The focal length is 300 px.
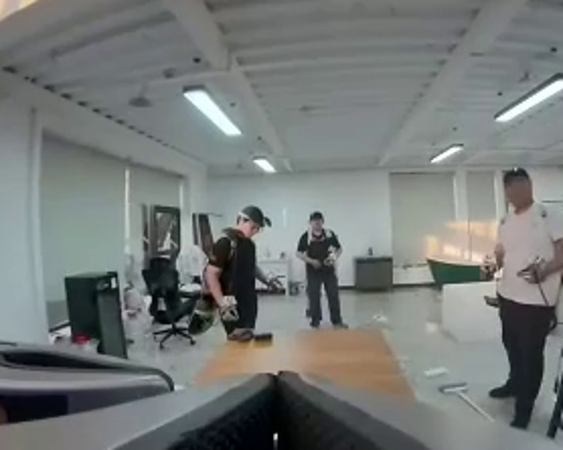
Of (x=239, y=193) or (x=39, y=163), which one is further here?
(x=239, y=193)

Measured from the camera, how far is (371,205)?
209.23 inches

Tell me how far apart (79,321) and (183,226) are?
2530mm

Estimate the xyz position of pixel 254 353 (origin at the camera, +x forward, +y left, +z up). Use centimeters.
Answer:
(170.9, 15.8, -75.2)

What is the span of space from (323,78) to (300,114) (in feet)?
3.266

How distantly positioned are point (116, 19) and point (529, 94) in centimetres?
361.4

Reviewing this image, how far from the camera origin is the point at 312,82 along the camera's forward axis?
2945mm

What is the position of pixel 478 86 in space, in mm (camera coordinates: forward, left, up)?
(2882, -2187, 1526)

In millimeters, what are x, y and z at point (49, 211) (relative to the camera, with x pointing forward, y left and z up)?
(2861, 2527, 138)

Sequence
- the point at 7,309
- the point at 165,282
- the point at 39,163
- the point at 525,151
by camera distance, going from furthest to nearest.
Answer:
the point at 525,151, the point at 165,282, the point at 39,163, the point at 7,309

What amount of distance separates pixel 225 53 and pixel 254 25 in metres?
0.344

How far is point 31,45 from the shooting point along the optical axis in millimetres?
1782

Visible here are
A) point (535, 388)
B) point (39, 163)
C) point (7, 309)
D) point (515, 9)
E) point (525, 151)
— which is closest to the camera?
point (515, 9)

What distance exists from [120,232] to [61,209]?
108.7 centimetres

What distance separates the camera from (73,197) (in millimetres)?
3221

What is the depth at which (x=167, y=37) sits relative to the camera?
2.032 meters

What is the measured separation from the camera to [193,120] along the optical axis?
3.836 m

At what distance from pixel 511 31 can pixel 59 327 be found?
5.159m

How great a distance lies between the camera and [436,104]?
306.8cm

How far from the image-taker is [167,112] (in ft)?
11.528

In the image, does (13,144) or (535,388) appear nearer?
(535,388)

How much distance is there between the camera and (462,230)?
5.217 metres

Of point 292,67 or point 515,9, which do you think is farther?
point 292,67
